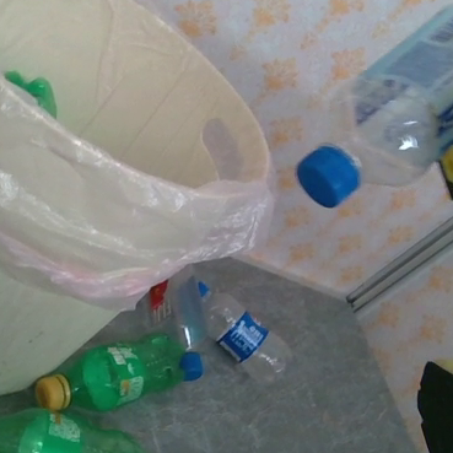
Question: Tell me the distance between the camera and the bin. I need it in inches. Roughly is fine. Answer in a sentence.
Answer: Relative to the camera, the bin sits at a depth of 10 inches.

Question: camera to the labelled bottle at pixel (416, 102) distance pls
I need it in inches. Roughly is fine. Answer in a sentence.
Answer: In this image, the depth of the labelled bottle at pixel (416, 102) is roughly 10 inches.

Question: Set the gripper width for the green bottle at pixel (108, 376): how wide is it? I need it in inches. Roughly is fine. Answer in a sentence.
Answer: To grasp the green bottle at pixel (108, 376), the gripper must open about 2 inches.

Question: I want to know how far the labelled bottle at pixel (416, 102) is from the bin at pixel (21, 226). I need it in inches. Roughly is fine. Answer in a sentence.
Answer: The actual distance between the labelled bottle at pixel (416, 102) and the bin at pixel (21, 226) is close to 9 inches.

